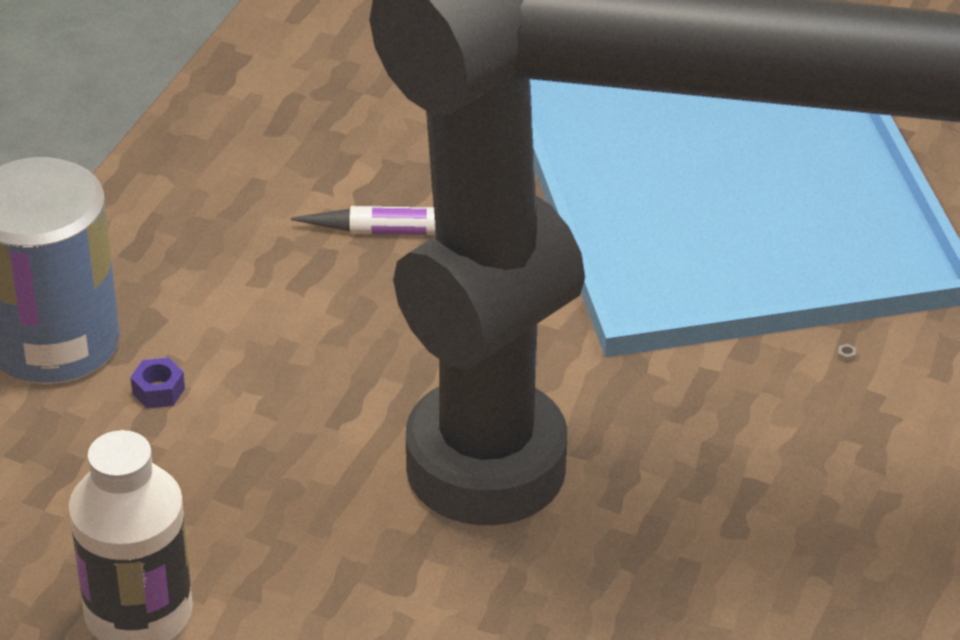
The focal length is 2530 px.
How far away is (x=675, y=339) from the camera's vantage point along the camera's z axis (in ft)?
4.73

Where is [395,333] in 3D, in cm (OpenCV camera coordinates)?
(-4.9, 0.8, 145.3)

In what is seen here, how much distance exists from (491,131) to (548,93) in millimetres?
430

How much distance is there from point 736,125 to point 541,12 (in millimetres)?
457

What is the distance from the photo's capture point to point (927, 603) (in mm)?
1306

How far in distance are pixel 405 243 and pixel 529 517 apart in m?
0.23

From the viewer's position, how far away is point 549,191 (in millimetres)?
1528

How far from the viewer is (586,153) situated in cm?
157.2

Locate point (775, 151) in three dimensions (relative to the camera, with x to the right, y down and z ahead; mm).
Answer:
(184, -105, 1575)

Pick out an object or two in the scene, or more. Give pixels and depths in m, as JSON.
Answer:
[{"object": "nut", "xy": [846, 350], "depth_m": 1.444}]

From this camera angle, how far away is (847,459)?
4.534ft

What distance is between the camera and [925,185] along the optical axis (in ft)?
5.03

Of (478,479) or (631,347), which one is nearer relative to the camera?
(478,479)

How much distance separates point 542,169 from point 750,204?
128 millimetres

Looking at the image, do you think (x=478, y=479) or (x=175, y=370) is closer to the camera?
(x=478, y=479)

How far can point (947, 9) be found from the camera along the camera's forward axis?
66.73 inches

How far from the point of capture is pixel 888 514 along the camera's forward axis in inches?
53.22
